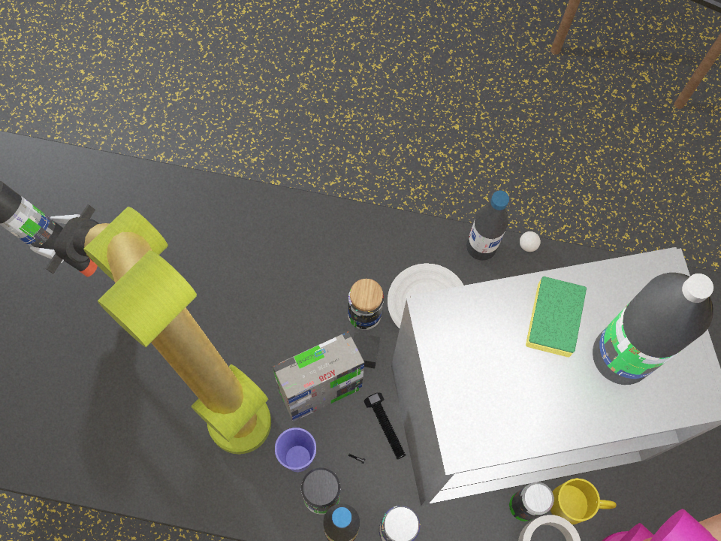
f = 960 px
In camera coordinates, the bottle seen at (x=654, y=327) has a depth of 3.8 ft.
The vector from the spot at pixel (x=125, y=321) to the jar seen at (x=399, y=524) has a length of 2.0 ft.
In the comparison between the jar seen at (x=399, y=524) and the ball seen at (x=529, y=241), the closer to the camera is the jar.
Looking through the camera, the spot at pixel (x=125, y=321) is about 3.9 ft away.
